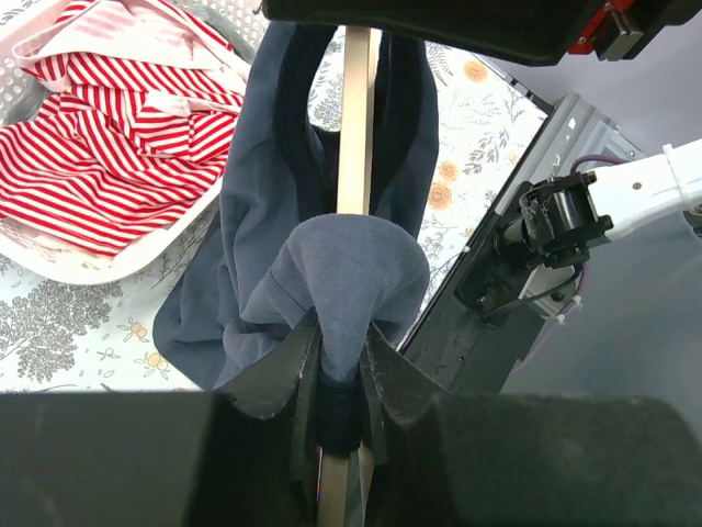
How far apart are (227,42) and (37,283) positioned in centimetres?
31.1

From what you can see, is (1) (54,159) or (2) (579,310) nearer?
(1) (54,159)

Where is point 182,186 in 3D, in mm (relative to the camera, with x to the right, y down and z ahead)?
(-156, -79, 419)

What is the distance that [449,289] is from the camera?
0.513 metres

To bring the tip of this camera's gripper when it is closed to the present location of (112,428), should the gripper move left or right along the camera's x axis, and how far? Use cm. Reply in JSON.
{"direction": "left", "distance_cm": 1.6}

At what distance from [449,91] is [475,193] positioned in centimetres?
15.4

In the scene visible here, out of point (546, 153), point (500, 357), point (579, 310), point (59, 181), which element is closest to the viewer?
point (59, 181)

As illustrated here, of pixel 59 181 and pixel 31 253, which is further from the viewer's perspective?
pixel 59 181

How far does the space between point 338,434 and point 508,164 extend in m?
0.561

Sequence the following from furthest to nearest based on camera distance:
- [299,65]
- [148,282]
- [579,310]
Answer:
[579,310]
[148,282]
[299,65]

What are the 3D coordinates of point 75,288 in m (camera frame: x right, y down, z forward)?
(-0.261, 0.020, 0.417)

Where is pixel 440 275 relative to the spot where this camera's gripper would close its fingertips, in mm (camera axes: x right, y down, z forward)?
(118, -9, 365)

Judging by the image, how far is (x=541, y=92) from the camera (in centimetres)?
65.8

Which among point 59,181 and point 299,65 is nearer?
point 299,65

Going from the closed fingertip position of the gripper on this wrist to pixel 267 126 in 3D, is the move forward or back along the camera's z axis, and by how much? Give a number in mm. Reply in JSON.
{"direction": "forward", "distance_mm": 29}

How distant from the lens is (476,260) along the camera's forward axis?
20.57 inches

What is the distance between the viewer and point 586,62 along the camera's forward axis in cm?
60.0

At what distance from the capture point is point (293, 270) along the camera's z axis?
12.6 centimetres

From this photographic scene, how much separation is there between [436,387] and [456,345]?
1.434 feet

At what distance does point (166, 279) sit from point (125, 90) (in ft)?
0.607

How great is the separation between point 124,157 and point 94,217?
0.226ft

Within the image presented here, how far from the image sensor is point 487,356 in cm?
50.0

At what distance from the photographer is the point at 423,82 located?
168 mm

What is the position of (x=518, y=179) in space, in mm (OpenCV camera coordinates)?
(238, -119, 581)

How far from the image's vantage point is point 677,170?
359mm

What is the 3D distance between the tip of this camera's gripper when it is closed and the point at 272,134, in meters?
0.084

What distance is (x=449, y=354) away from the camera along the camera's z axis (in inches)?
19.30
